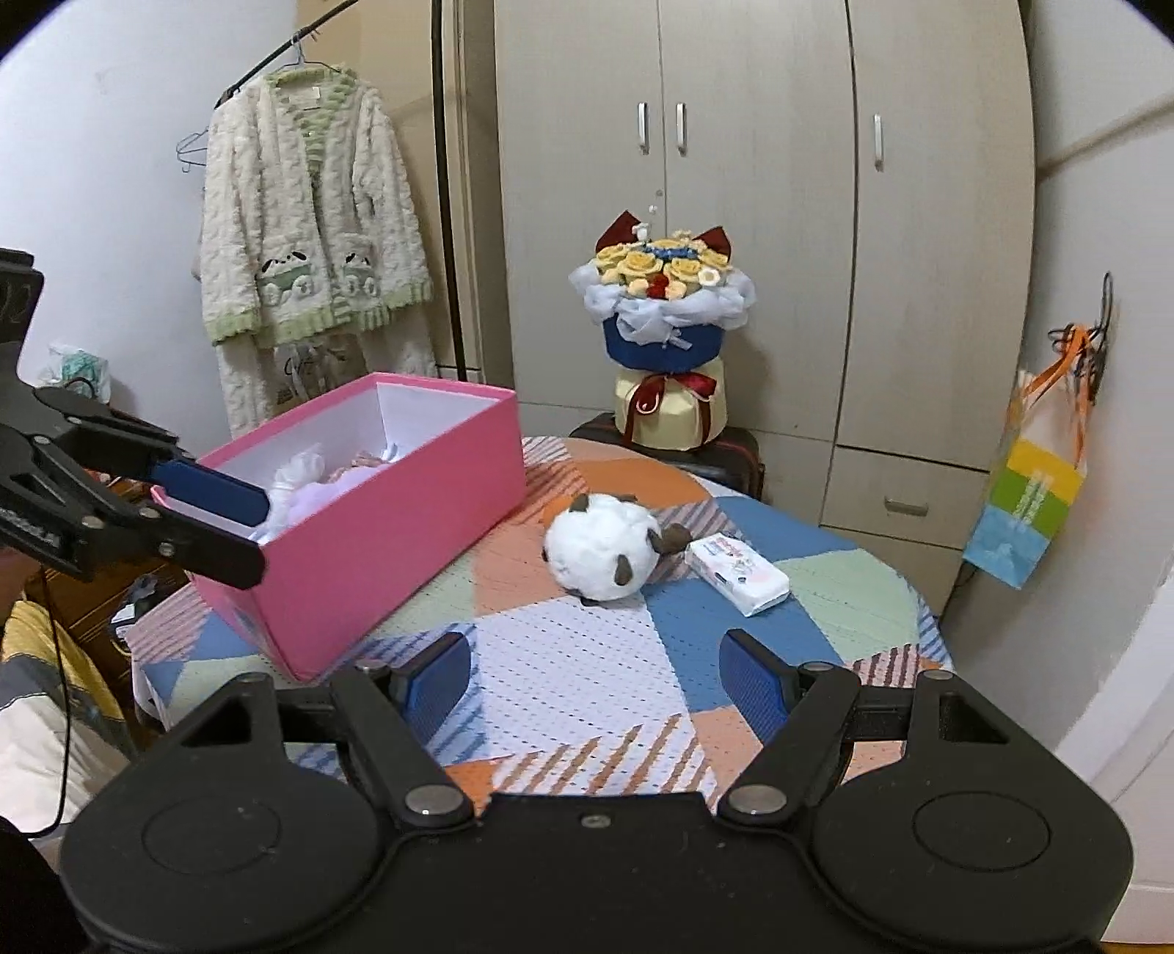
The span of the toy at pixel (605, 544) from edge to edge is 0.08 metres.
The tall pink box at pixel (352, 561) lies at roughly 0.35 metres from the camera.
